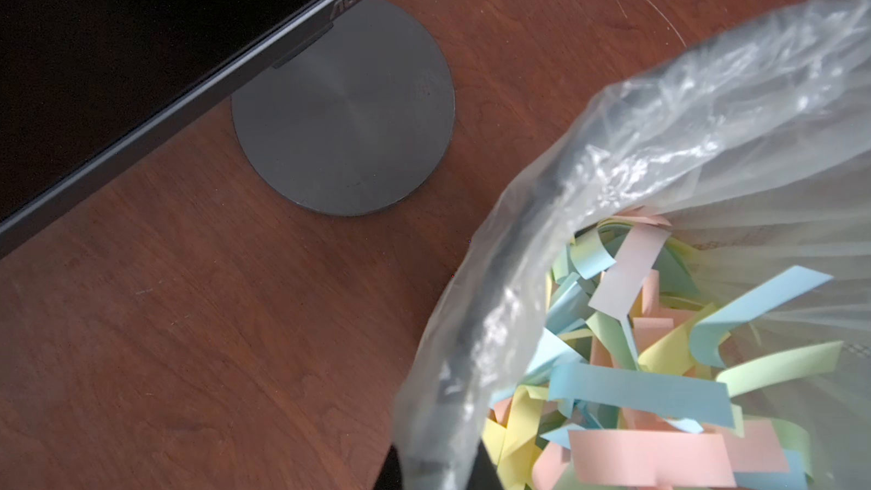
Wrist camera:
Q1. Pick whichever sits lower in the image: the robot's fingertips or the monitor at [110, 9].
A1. the robot's fingertips

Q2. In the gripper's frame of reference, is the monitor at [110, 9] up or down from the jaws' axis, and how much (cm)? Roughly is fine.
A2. up by 9 cm

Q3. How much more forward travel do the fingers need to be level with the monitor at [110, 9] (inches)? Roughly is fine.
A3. 3 in

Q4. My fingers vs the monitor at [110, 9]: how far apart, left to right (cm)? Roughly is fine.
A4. left by 11 cm

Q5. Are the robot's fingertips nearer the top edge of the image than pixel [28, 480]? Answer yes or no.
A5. yes

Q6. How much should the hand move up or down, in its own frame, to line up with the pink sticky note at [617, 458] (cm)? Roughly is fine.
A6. down by 6 cm

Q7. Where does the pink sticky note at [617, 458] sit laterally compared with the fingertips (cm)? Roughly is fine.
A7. right by 7 cm

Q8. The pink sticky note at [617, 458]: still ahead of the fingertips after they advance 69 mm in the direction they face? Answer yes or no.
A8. no

